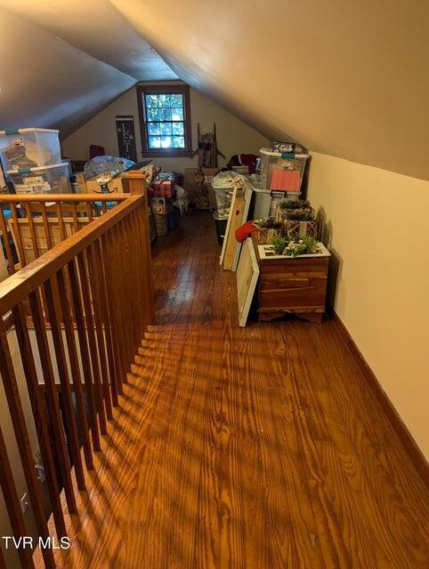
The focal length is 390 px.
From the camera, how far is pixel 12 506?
0.99 meters

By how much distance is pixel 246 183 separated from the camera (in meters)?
3.87

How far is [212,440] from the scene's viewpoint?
1.72 m

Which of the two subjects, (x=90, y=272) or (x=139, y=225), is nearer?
(x=90, y=272)

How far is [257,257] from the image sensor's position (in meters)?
2.74

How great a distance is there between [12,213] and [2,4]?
143 cm

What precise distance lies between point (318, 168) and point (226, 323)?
1.50 m

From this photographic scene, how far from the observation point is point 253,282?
2623 mm

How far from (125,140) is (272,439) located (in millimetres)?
6251

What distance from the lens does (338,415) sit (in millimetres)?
1840

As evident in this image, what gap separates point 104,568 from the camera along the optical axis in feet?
4.00

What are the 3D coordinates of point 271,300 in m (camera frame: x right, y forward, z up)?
(0.38, 2.63, -0.11)

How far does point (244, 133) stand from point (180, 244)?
9.76 feet

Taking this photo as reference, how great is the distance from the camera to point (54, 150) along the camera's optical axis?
4.19m

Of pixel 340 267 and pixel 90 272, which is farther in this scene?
pixel 340 267

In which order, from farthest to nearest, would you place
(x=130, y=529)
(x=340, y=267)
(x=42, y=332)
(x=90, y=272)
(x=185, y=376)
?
(x=340, y=267), (x=185, y=376), (x=90, y=272), (x=130, y=529), (x=42, y=332)

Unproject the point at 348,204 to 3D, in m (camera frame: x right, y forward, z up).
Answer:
(0.82, 2.42, 0.50)

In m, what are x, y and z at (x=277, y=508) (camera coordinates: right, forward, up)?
(0.22, 1.41, -0.80)

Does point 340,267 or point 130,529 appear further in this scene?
point 340,267

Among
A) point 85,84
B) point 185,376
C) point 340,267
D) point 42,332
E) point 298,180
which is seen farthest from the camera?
point 85,84

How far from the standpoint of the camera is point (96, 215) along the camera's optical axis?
3291mm

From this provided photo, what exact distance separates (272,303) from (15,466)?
5.85ft

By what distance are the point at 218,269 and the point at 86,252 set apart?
2.31 m
